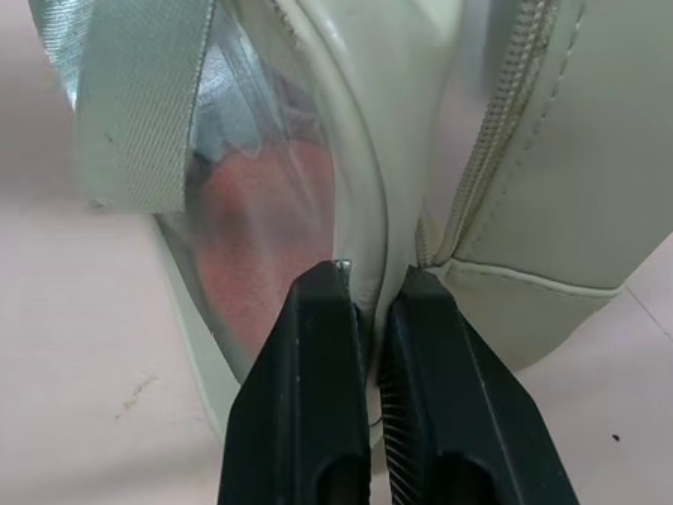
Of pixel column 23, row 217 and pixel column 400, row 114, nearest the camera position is pixel column 400, row 114.
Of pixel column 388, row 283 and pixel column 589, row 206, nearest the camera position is pixel column 388, row 283.
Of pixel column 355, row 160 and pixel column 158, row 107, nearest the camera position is pixel column 355, row 160.
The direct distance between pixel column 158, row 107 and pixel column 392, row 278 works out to 7.9 cm.
